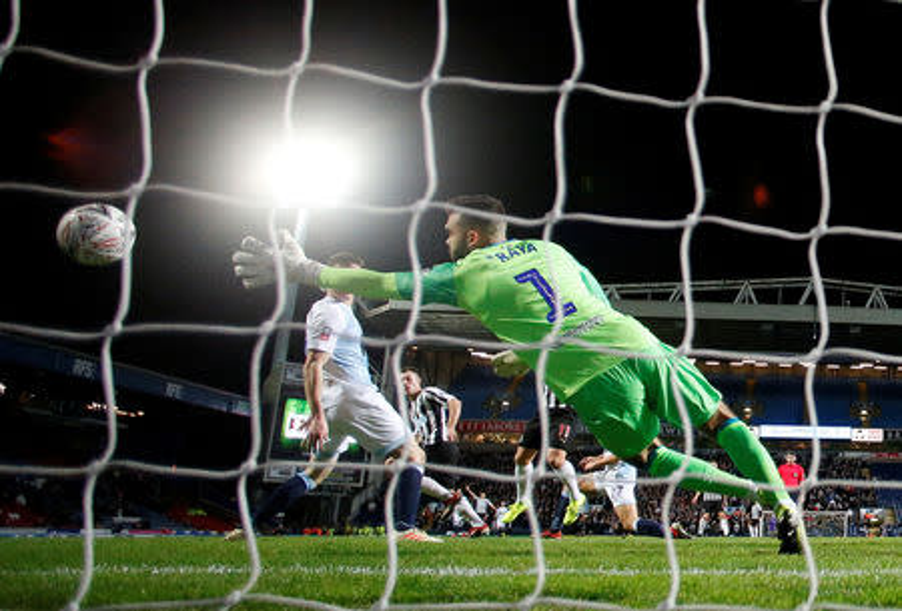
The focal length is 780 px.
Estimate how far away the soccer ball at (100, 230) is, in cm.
357.6
